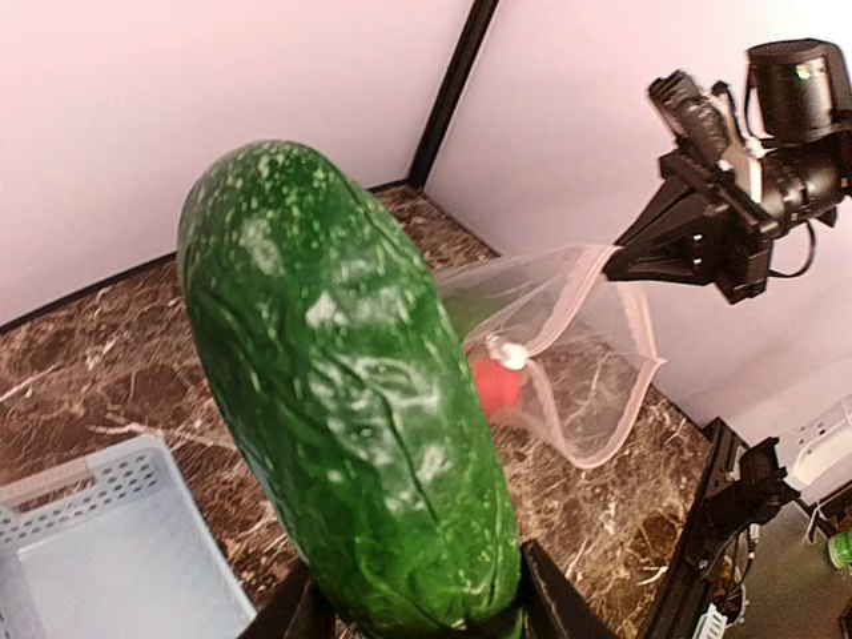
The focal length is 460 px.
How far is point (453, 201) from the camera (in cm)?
87.0
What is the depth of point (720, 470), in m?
0.57
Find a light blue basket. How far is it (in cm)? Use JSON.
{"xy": [116, 559], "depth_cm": 28.7}
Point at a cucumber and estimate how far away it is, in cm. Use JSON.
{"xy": [333, 356], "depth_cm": 5.1}
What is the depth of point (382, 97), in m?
0.67
